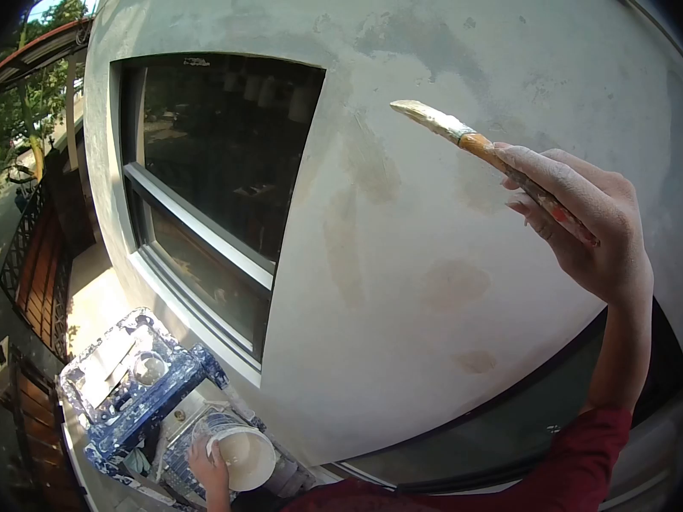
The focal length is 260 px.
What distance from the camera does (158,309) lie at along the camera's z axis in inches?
43.52

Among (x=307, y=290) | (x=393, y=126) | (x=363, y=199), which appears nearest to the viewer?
(x=393, y=126)

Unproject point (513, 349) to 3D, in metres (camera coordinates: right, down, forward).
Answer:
(0.250, 0.134, 0.306)

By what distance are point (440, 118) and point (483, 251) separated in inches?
6.91

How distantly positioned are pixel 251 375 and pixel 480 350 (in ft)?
2.695

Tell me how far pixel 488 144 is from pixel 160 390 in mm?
477

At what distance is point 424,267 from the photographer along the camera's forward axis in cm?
32.4

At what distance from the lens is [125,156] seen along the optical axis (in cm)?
80.1

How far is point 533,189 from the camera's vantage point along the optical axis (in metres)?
0.120

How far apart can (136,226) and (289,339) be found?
1057 millimetres

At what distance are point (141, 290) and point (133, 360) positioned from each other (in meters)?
1.199

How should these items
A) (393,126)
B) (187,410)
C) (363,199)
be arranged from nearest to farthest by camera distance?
(393,126), (363,199), (187,410)

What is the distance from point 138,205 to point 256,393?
3.278ft

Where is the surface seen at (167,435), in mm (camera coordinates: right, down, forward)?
(-1472, 1503, 1460)

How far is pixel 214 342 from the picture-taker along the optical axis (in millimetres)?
924

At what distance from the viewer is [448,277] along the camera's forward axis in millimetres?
314

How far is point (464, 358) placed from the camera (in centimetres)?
35.1

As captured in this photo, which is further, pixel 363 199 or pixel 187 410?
pixel 187 410

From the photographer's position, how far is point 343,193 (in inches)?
13.10

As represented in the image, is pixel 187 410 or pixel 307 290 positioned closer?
pixel 307 290

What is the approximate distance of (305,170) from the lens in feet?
1.137

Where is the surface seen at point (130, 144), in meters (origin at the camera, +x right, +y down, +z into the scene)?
(-0.919, -0.495, 0.790)

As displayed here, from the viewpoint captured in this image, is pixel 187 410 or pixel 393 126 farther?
pixel 187 410
